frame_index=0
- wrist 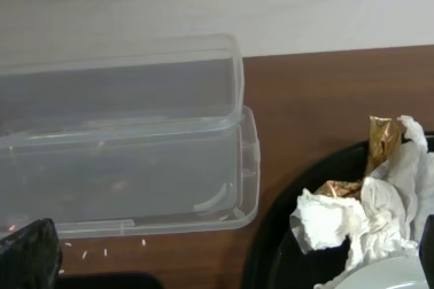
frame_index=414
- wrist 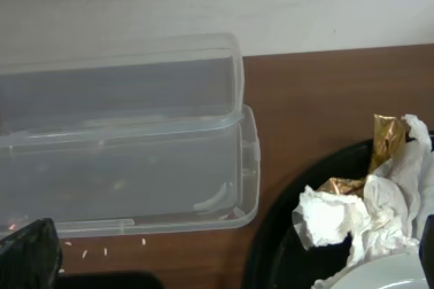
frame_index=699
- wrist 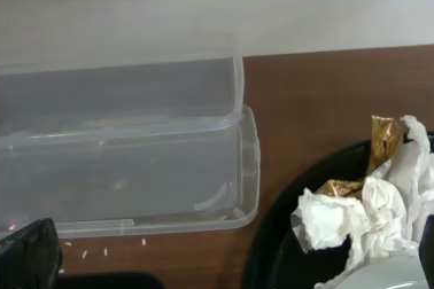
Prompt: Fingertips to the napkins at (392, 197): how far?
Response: 21.7 centimeters

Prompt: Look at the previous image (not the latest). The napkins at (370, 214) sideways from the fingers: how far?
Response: 9.3 centimeters right

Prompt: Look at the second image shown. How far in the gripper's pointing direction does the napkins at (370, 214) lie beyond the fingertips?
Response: 13.7 centimeters

